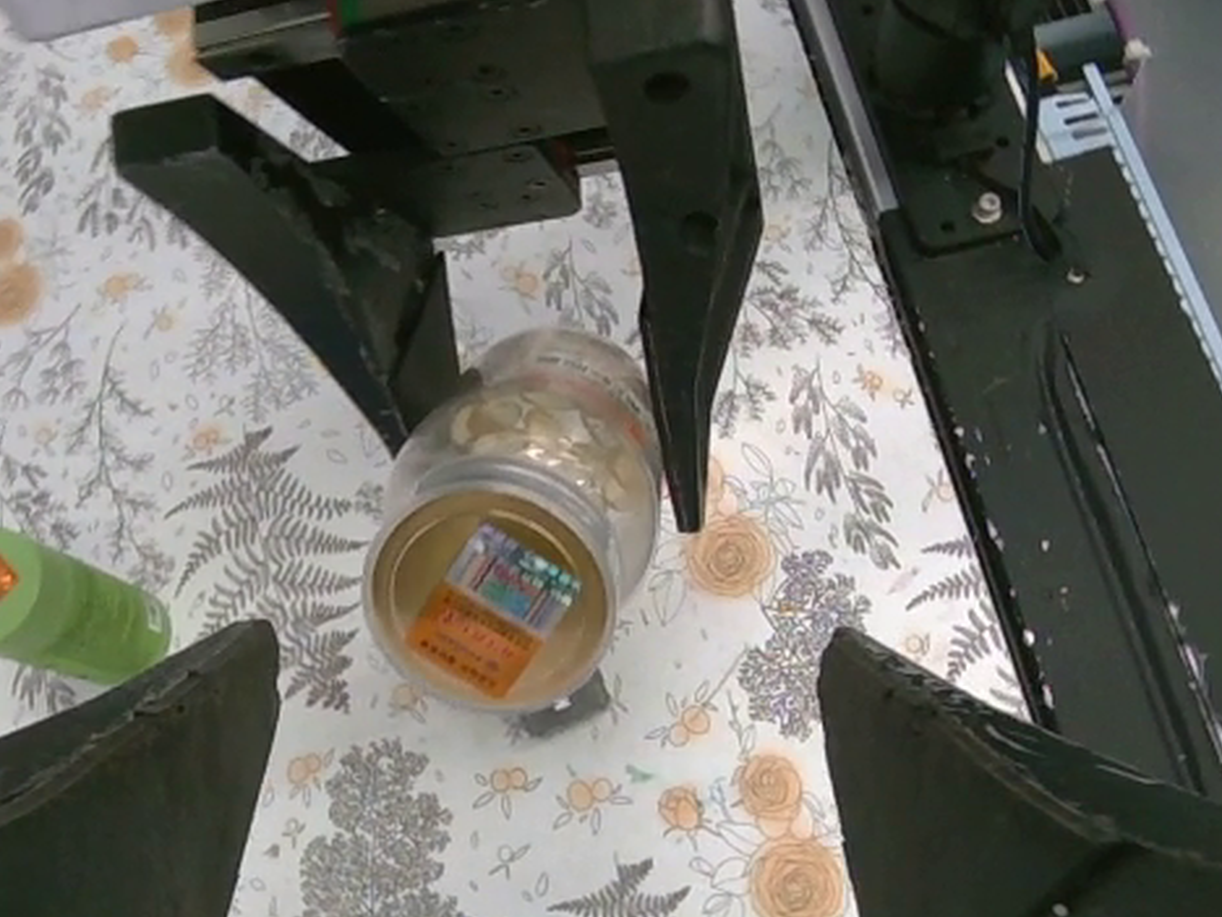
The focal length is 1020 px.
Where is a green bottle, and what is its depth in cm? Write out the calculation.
Position in the image: (48, 604)
Opposite edges: (32, 666), (70, 555)
Apparent size = √((70 − 32)² + (666 − 555)²) = 117 px
Physical size ≈ 4.9 cm
Distance from the camera = focal length × physical size ÷ apparent size = 1020 × 4.9 ÷ 117 = 42.7 cm
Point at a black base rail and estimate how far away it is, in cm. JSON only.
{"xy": [1126, 484], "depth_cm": 45.5}
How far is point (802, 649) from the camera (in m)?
0.457
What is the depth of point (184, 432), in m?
0.539
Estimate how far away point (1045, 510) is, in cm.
45.9
